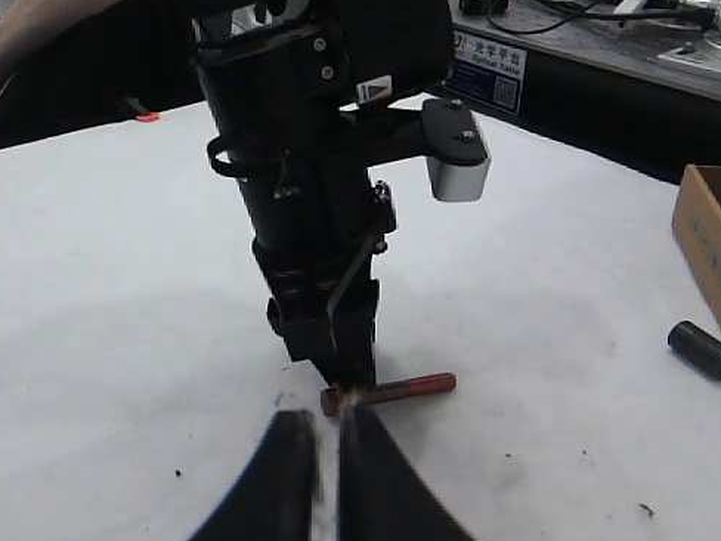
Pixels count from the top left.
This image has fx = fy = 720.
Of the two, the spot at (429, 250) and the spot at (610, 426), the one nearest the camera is the spot at (610, 426).
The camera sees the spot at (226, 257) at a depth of 0.502 metres.
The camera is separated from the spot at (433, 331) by 0.435 metres.
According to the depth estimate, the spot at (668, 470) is 0.350 metres from the camera.
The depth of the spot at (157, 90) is 0.894 metres.
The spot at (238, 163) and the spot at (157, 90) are 0.650 metres apart.
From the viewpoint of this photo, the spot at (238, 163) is 0.304 metres away.
